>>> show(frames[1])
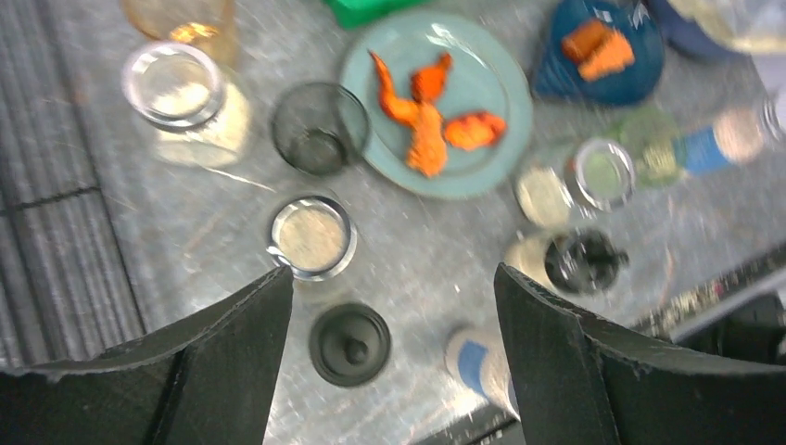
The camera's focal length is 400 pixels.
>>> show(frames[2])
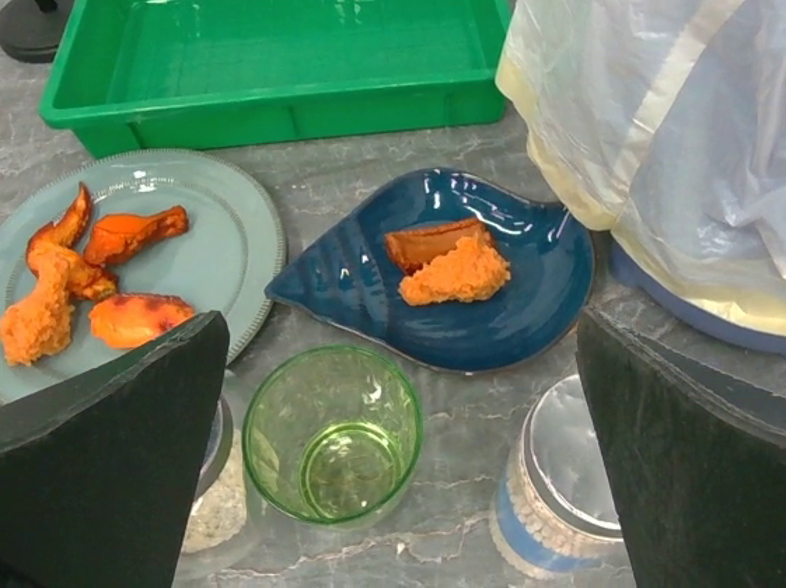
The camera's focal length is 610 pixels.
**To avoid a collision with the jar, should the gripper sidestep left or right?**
Left

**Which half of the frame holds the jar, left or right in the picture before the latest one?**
Left

